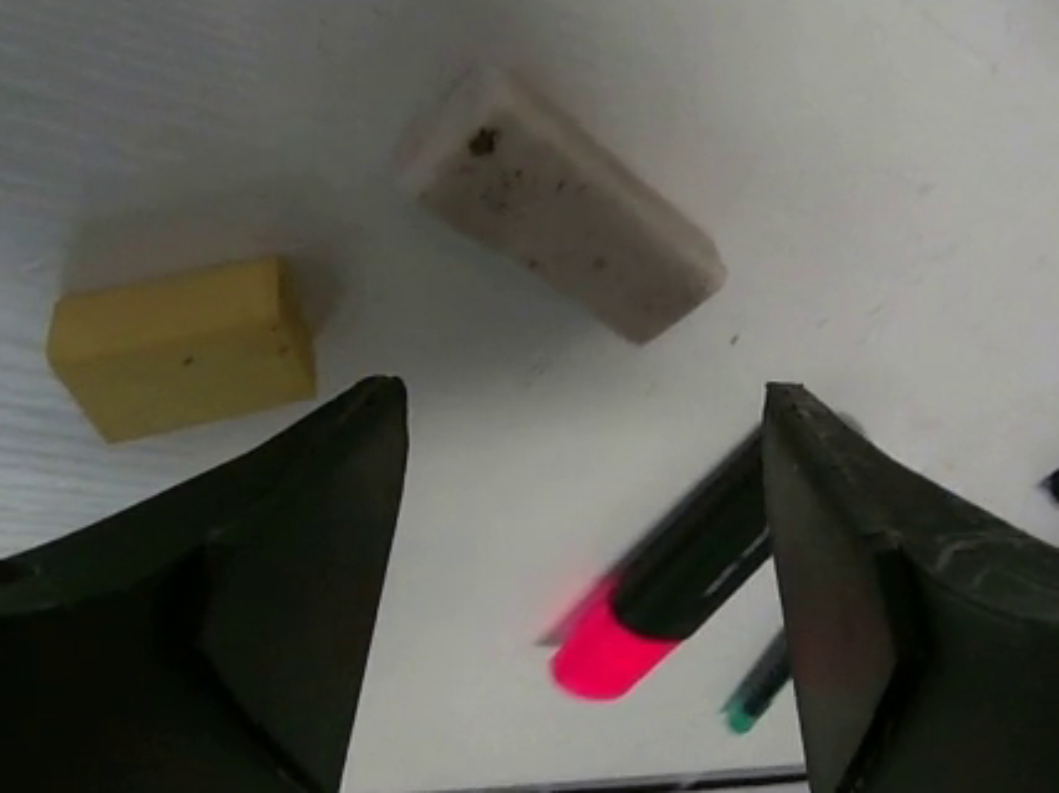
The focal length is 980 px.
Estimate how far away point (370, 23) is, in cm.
12.2
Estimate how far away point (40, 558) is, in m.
0.080
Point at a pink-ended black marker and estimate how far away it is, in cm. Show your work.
Location: (710, 543)
Edge pixels: (642, 543), (710, 612)
Size in the image = √((710 − 642)² + (612 − 543)²) = 97 px
Physical size ≈ 2.3 cm
Depth = focal length × physical size ÷ size in the image = 980 × 2.3 ÷ 97 = 23.2 cm
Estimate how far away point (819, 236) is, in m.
0.173
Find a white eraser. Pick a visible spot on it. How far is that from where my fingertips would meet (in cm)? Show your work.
Where the fingertips would meet: pixel (581, 402), depth ≈ 14.9 cm
White eraser: pixel (494, 159), depth ≈ 12.8 cm
Ahead = object depth − fingertip depth = 12.8 − 14.9 = -2.1 cm
Right of the fingertips ≈ -1.1 cm
Down from the fingertips ≈ -3.4 cm
Distance = √(ahead² + right² + down²) = √((-2.1)² + (-1.1)² + (-3.4)²) = 4.1 cm
